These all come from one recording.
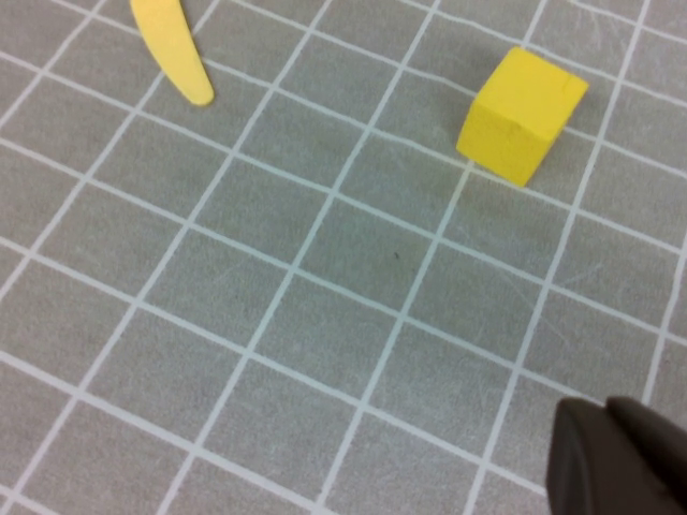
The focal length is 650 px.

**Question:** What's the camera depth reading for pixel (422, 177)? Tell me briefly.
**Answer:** Somewhere near 11.2 inches.

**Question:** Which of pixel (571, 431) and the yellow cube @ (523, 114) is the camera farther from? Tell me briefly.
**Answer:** The farther one is the yellow cube @ (523, 114).

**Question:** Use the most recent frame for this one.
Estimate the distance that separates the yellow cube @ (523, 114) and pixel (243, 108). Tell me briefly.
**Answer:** Best guess: 4.8 inches.

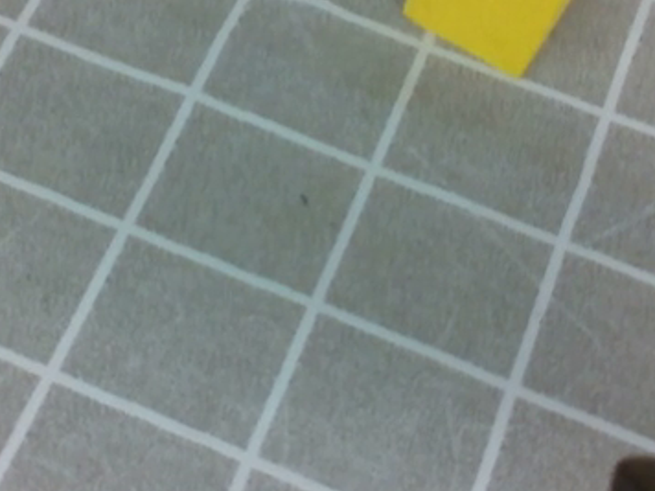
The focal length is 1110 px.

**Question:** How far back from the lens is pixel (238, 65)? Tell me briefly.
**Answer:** Close to 11.1 inches.

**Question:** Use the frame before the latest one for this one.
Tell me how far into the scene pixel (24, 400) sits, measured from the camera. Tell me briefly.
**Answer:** Approximately 9.4 inches.

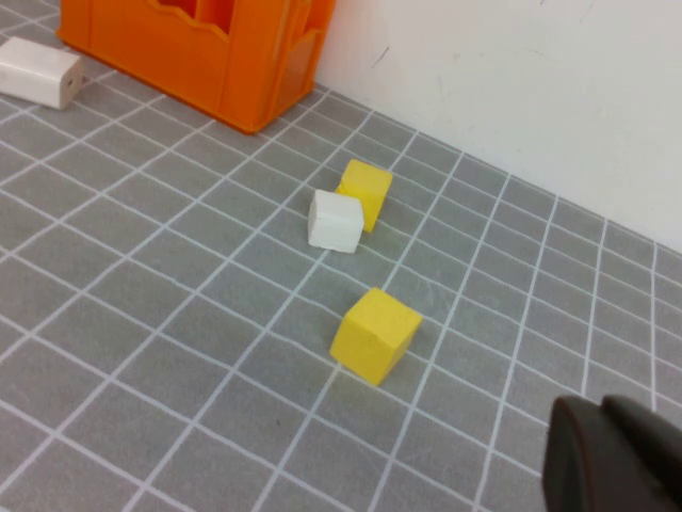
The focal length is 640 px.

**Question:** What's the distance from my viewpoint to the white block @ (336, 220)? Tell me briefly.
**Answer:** I'd estimate 17.4 inches.

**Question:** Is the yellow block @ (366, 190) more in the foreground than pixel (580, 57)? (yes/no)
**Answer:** yes

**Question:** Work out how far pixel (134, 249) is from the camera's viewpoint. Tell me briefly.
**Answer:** 15.8 inches from the camera.

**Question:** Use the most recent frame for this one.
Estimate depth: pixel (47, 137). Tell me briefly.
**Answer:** 18.0 inches, roughly.

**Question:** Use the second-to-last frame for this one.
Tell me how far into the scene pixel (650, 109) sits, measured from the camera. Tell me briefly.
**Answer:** The camera is 11.5 inches from pixel (650, 109).

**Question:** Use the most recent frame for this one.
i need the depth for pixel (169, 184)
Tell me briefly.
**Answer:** Looks like 18.1 inches.

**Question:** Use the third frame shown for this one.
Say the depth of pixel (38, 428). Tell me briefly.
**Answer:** Roughly 11.7 inches from the viewpoint.

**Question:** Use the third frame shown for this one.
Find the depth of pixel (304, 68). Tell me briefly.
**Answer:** Approximately 23.0 inches.

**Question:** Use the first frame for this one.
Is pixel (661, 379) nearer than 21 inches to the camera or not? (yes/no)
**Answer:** yes

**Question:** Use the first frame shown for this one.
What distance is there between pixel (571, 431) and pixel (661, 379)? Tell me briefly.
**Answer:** Around 6.8 inches, point to point.

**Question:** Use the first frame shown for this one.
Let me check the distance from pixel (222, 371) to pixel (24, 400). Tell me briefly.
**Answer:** Looks like 2.8 inches.

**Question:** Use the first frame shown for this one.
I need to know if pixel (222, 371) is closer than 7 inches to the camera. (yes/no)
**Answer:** no

